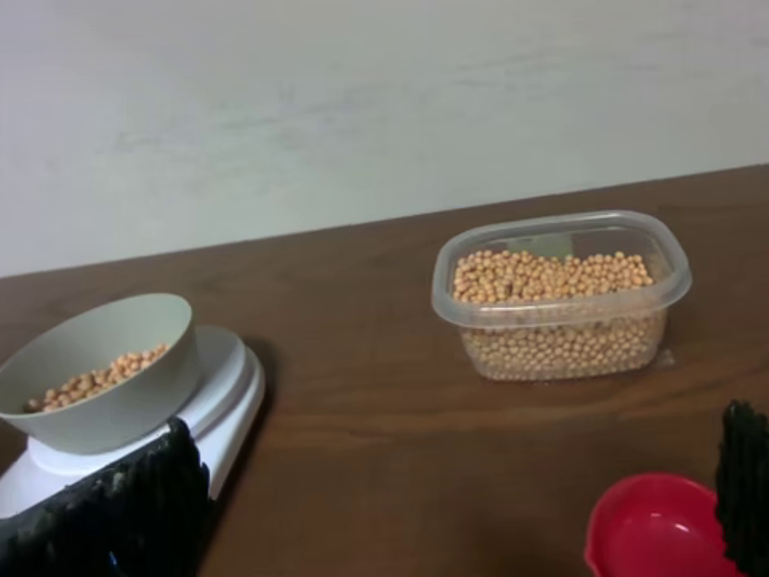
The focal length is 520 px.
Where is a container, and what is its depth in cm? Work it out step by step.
Pixel: (572, 337)
Edge pixels: (435, 312), (690, 282)
Span in the image = sqrt((690 - 435)**2 + (312 - 282)**2) = 257 px
Actual span ~ 15.2 cm
Distance from the camera = focal length * actual span / span in the image = 520 * 15.2 / 257 = 30.8 cm
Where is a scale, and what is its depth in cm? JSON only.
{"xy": [220, 409], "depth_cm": 33.7}
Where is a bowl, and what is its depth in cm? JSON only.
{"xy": [88, 427], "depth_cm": 28.7}
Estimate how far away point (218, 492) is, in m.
0.306
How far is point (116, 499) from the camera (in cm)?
7.5
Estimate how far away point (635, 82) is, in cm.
54.9
